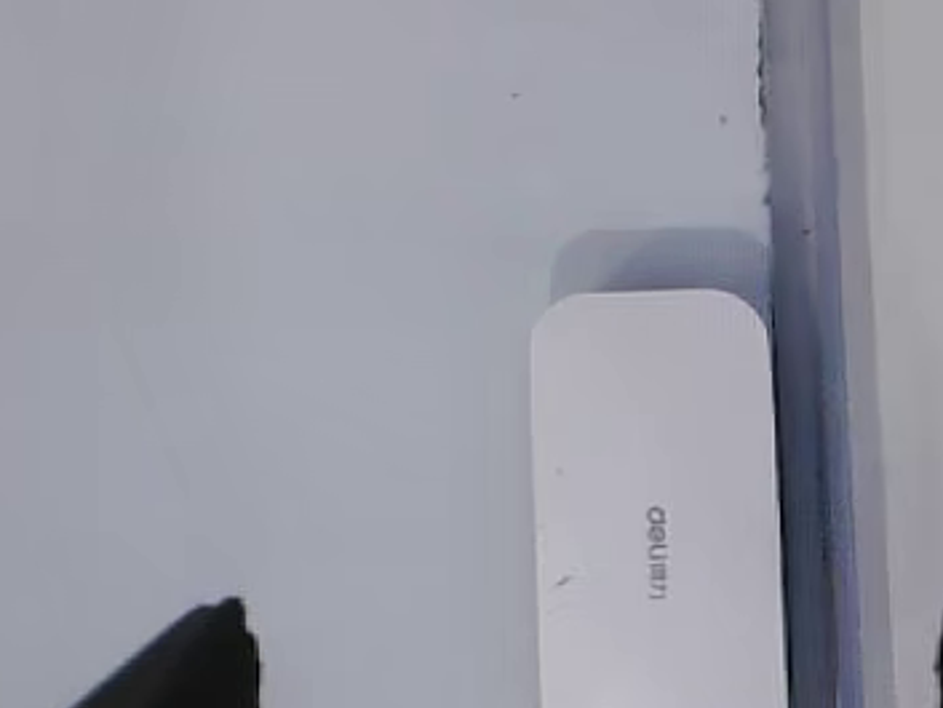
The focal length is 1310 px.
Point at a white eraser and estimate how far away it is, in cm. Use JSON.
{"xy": [650, 383], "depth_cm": 34.5}
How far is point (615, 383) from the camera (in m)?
0.346
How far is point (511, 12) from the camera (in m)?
0.370
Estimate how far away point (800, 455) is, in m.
0.357
